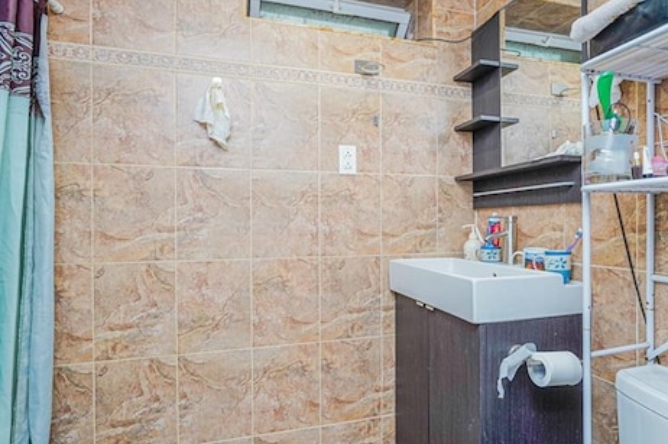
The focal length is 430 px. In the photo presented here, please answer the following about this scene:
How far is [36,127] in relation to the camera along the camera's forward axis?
1.48 m

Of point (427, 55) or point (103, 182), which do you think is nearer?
point (103, 182)

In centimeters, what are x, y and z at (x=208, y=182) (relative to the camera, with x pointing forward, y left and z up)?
(168, 47, 15)

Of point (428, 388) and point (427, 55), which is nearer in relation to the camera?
point (428, 388)

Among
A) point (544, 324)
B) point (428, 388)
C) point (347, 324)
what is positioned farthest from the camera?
point (347, 324)

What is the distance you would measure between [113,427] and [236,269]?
2.28 ft

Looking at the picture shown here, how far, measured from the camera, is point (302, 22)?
200 cm

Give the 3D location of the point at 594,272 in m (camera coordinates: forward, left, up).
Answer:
(1.30, -0.84, -0.16)

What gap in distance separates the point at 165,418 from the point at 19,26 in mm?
1376

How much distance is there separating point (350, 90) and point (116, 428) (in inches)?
61.9

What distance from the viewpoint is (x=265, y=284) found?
172 cm

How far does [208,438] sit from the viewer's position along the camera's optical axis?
1.66m

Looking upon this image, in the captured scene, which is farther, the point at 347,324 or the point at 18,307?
the point at 347,324

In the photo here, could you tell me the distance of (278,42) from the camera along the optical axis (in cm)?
175

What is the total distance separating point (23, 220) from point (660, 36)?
1.81 meters

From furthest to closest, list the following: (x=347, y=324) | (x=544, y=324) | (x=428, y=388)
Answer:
(x=347, y=324)
(x=428, y=388)
(x=544, y=324)

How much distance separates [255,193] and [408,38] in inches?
43.6

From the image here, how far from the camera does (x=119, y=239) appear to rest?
1616 mm

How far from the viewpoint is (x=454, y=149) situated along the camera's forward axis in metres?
1.95

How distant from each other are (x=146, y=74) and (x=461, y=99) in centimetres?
133

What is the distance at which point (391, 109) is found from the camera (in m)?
1.86

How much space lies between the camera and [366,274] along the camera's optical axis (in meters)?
1.82

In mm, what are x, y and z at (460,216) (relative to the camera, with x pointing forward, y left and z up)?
(1949, -597, 27)
